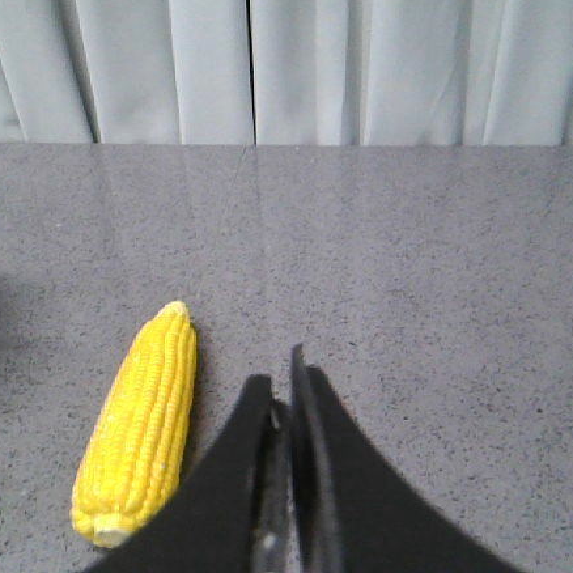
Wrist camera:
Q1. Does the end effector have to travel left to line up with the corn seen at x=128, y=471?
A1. Yes.

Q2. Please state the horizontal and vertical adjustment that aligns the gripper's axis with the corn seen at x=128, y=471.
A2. It's 76 mm left and 145 mm down.

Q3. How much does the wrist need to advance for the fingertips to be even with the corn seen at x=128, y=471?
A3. About 160 mm along the axis.

